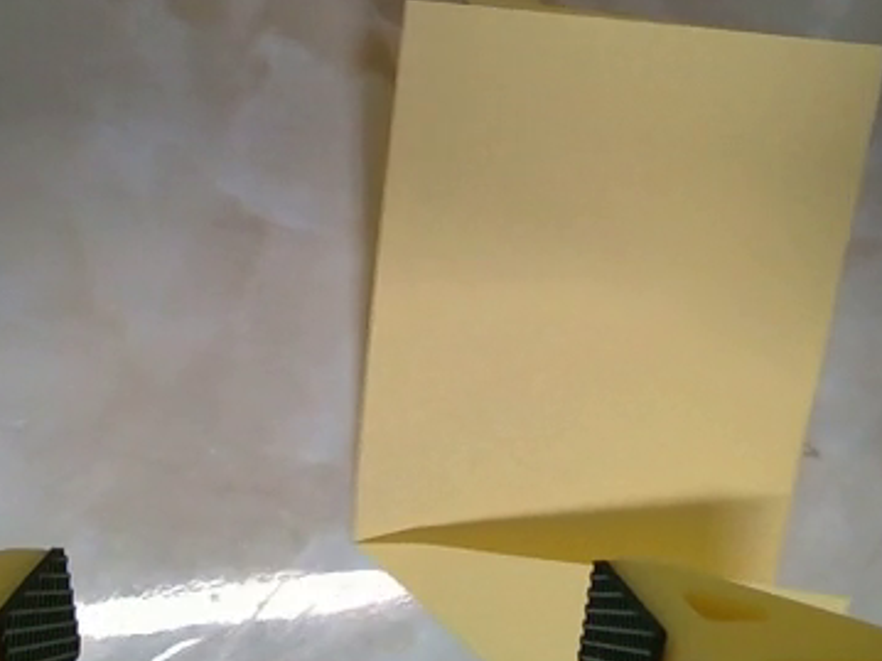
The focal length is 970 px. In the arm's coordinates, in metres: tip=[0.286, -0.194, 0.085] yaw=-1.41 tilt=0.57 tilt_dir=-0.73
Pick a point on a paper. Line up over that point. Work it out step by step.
Paper: pixel (620, 197)
Going straight down, the gripper lands at: (133, 413)
Error right in the image ≈ 0.083 m
Error up in the image ≈ 0.035 m
Image right, in the arm's axes = (cos(yaw), sin(yaw)) = (cos(-1.41), sin(-1.41)) = (0.160, -0.987)
Image up, in the arm's axes = (-sin(yaw), cos(yaw)) = (0.987, 0.160)
Move = error right × image right + error up × image up = 0.083 × (0.160, -0.987) + 0.035 × (0.987, 0.160) = (0.048, -0.076) m
Goal = tip + move = (0.286, -0.194) + (0.048, -0.076) = (0.334, -0.270) m
Distance to move = √(0.048² + (-0.076)²) = 0.090 m
Already lined up (within 0.02 m)? 0.090 ≥ 0.02, so no
